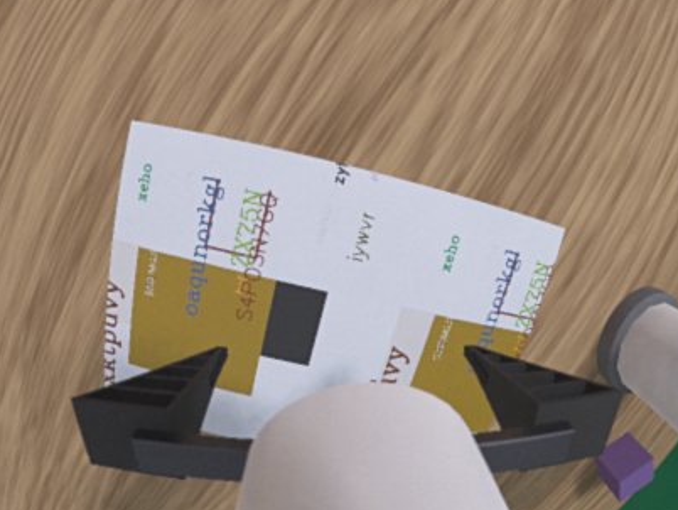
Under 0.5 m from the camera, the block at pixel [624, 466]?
Yes.

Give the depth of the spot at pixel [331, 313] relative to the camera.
0.268 m.

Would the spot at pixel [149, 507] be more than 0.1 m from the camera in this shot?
Yes.

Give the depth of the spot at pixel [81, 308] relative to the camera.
0.258 m.

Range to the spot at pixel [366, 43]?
0.230 m.

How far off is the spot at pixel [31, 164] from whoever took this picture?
0.231 m.

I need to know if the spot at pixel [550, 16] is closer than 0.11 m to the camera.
No.

